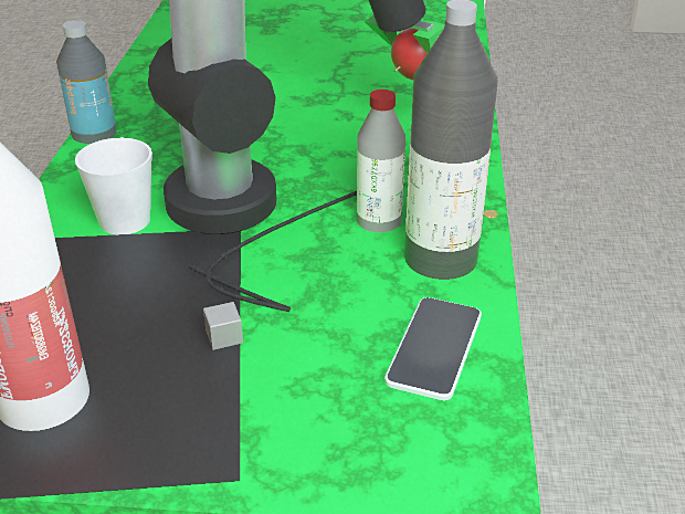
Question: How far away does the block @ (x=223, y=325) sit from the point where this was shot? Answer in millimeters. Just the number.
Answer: 918

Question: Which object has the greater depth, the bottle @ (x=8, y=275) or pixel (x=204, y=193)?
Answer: pixel (x=204, y=193)

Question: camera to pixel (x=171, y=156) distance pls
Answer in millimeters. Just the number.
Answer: 1260

